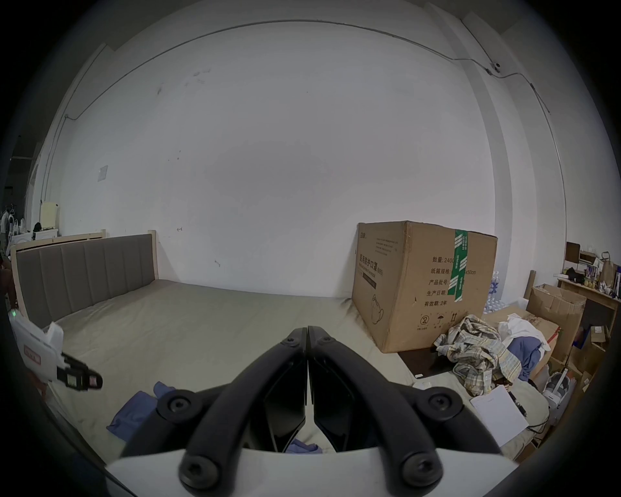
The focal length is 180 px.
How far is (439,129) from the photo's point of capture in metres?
1.034

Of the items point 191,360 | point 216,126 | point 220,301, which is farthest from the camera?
point 216,126

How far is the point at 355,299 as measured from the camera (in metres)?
1.099

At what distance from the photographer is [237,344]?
1.946 ft

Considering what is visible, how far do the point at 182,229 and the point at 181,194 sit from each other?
258 millimetres

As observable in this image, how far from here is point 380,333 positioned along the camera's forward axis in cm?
64.9

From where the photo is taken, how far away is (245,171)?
1.093 meters

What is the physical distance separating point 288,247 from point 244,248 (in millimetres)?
295

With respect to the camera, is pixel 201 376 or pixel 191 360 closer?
pixel 201 376

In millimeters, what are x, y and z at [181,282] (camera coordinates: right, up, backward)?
(-963, -253, -1142)

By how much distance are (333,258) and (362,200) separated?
415 mm

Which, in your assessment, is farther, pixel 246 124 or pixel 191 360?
pixel 246 124

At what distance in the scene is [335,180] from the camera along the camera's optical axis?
3.627 feet

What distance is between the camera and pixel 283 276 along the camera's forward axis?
3.855 ft

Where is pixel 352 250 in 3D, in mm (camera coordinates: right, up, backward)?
(271, -10, -1162)

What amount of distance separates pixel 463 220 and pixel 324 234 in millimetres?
1150

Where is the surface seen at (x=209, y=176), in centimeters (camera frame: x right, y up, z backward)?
(-70.1, 50.6, -109.2)

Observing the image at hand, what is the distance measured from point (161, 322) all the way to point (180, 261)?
2.236 feet

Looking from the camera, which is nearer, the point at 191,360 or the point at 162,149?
the point at 191,360

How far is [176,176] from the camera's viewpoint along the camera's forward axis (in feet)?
3.556

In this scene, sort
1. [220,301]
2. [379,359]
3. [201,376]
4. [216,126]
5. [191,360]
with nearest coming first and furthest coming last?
[201,376] < [191,360] < [379,359] < [220,301] < [216,126]

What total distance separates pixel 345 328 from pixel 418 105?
5.549 feet

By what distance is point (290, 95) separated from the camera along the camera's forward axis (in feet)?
3.360
